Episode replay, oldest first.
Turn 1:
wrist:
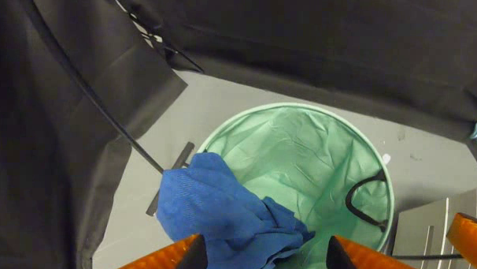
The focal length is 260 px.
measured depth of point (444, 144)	82.4 cm.
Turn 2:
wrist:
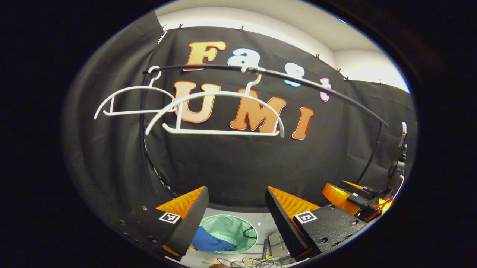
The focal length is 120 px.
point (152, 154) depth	65.8 cm.
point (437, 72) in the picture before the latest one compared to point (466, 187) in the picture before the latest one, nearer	Point (437, 72) in the picture before the latest one.
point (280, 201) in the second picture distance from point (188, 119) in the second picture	61.3 cm.
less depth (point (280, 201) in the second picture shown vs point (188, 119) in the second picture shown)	Point (280, 201) in the second picture shown.
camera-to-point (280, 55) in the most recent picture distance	52.0 cm.
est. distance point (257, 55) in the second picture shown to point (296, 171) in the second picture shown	89.2 cm.
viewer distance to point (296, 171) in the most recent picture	74.5 cm.
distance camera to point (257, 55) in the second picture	52.3 cm.
